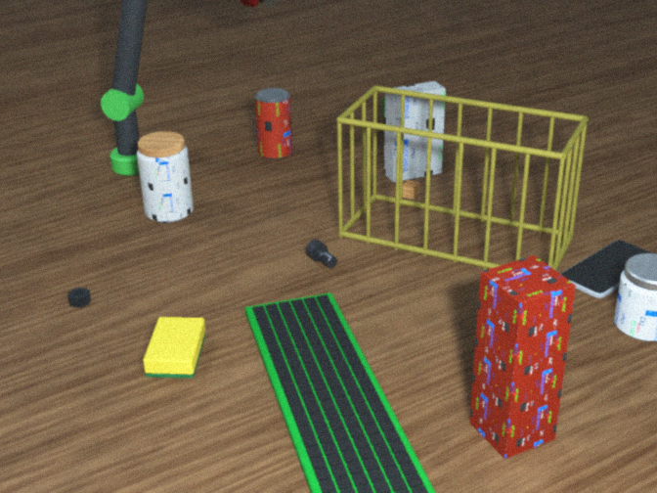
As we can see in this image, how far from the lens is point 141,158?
1569 mm

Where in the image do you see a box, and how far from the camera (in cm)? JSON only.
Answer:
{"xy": [418, 121], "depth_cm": 169.2}

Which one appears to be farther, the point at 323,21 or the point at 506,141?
the point at 323,21

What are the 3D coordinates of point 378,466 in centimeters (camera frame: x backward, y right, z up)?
(-108.7, 5.7, -24.8)

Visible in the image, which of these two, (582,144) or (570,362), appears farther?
(582,144)

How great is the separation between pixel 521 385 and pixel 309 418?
26.0cm

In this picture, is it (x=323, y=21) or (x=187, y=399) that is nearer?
(x=187, y=399)

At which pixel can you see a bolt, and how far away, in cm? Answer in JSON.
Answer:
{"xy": [320, 253], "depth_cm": 148.0}

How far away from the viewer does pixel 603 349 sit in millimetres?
1296

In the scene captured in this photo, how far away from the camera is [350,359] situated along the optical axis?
125.8 cm

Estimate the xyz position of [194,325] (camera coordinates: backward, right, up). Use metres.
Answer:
(-1.309, -0.184, -0.108)

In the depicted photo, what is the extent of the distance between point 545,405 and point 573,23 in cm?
162.4

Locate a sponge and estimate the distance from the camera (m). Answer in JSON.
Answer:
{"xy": [175, 347], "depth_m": 1.266}

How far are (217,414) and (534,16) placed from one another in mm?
1731

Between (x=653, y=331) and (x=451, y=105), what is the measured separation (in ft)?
2.857

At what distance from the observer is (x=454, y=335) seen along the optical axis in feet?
4.363

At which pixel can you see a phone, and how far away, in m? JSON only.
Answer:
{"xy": [602, 268], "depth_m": 1.456}

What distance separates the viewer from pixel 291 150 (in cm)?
184.2

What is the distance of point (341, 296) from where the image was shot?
141.6 centimetres

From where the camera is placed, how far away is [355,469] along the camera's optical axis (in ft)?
3.553

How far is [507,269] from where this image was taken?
1.063m
